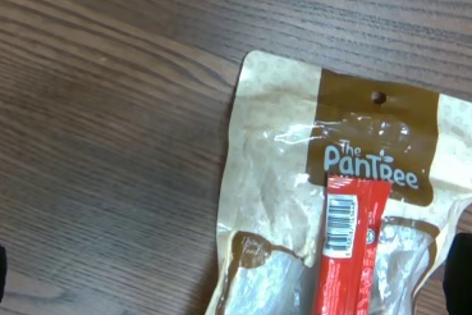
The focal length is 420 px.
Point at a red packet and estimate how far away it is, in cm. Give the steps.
Position in the image: (358, 196)
Opposite edges: (322, 256), (373, 262)
Span in pixels = sqrt((373 - 322)^2 + (262 - 256)^2) = 51 px
Real span ≈ 2.7 cm
Distance = focal length * real span / span in pixels = 420 * 2.7 / 51 = 22.2 cm
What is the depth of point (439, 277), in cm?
8.9
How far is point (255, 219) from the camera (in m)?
0.230
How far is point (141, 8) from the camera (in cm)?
22.8
